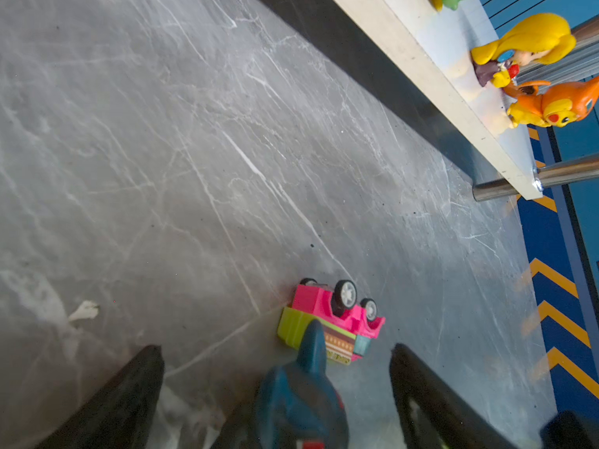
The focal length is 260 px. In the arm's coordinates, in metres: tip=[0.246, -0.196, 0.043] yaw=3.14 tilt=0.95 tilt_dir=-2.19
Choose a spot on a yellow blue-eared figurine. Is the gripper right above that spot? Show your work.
Yellow blue-eared figurine: pixel (295, 402)
Spot straight below the gripper: (229, 346)
Error right in the image ≈ 0.007 m
Error up in the image ≈ -0.013 m
Image right, in the arm's axes = (cos(yaw), sin(yaw)) = (cos(3.14), sin(3.14)) = (-1.000, 0.002)
Image up, in the arm's axes = (-sin(yaw), cos(yaw)) = (-0.002, -1.000)
Move = error right · image right + error up · image up = 0.007 · (-1.000, 0.002) + (-0.013) · (-0.002, -1.000) = (-0.007, 0.013) m
Target = tip + move = (0.246, -0.196) + (-0.007, 0.013) = (0.239, -0.183) m
Distance to move = √((-0.007)² + 0.013²) = 0.015 m
Lined up (within 0.02 m)? 0.015 < 0.02, so yes
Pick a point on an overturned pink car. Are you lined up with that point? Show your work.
Overturned pink car: pixel (332, 316)
Spot straight below the gripper: (229, 346)
Error right in the image ≈ 0.040 m
Error up in the image ≈ 0.010 m
Image right, in the arm's axes = (cos(yaw), sin(yaw)) = (cos(3.14), sin(3.14)) = (-1.000, 0.002)
Image up, in the arm's axes = (-sin(yaw), cos(yaw)) = (-0.002, -1.000)
Move = error right · image right + error up · image up = 0.040 · (-1.000, 0.002) + 0.010 · (-0.002, -1.000) = (-0.040, -0.010) m
Target = tip + move = (0.246, -0.196) + (-0.040, -0.010) = (0.206, -0.206) m
Distance to move = √((-0.040)² + (-0.010)²) = 0.041 m
Lined up (within 0.02 m)? 0.041 ≥ 0.02, so no
